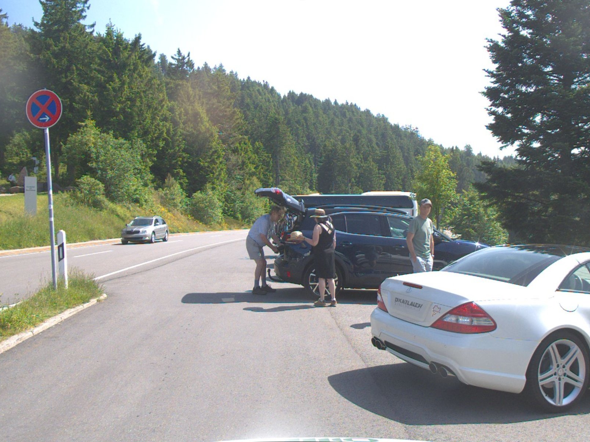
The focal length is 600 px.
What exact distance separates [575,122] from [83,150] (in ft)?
135

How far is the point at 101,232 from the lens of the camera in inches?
1619

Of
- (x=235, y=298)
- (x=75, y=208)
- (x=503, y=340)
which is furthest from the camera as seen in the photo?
(x=75, y=208)

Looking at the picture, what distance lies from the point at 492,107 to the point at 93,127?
132ft

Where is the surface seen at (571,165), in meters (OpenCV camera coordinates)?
(8.20, -1.55, 17.59)

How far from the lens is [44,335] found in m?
7.52

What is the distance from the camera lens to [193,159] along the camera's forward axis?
261 feet

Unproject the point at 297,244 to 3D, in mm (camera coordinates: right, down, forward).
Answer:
(36, 404, 10602)

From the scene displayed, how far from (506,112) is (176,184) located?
53.3 m

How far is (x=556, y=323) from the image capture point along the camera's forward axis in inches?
191

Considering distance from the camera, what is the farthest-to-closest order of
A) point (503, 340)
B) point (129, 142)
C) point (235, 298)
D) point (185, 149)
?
point (185, 149) → point (129, 142) → point (235, 298) → point (503, 340)

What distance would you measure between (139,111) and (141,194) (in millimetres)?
10178

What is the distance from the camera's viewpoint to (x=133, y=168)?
164ft

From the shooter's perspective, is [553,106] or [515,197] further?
[515,197]

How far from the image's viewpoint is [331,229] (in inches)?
392

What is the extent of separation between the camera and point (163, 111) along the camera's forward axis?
7111 centimetres

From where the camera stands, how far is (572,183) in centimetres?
1689

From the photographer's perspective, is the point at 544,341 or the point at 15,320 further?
the point at 15,320

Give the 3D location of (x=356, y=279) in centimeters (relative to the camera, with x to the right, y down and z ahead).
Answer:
(112, 100, 1076)

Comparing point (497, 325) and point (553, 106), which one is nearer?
point (497, 325)

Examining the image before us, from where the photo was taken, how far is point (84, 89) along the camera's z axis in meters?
56.3

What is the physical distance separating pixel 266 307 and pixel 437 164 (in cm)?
1773

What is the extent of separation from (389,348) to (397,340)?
0.20 m
